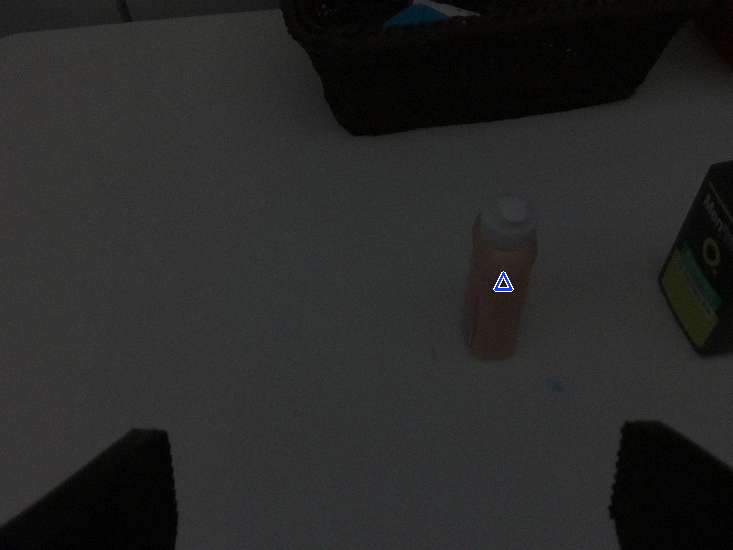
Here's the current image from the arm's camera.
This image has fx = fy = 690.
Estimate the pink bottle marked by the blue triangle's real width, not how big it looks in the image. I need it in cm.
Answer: 3.2 cm
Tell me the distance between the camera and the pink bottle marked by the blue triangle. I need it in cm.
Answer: 35.7 cm
